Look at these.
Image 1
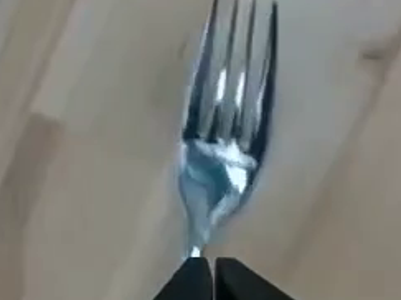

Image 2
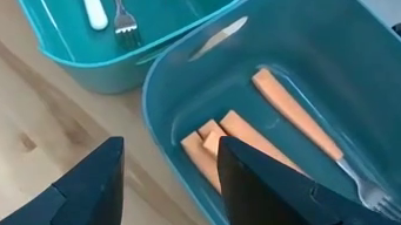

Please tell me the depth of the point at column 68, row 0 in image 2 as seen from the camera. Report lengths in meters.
0.394

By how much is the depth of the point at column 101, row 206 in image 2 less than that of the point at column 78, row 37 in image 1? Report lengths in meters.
0.094

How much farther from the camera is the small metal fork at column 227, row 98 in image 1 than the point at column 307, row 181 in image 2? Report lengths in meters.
0.065

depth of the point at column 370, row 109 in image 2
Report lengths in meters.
0.343

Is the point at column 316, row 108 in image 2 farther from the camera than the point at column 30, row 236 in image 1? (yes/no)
Yes.

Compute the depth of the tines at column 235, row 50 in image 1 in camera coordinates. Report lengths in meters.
0.152

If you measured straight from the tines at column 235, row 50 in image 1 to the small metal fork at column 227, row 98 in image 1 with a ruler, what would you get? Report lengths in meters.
0.014

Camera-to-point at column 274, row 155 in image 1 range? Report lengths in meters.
0.148

